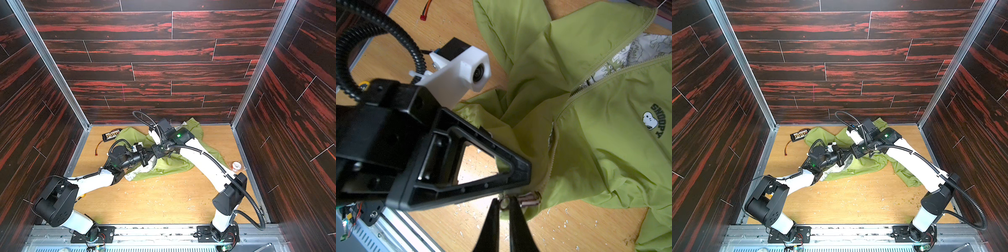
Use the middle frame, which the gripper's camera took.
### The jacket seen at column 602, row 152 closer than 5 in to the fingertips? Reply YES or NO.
NO

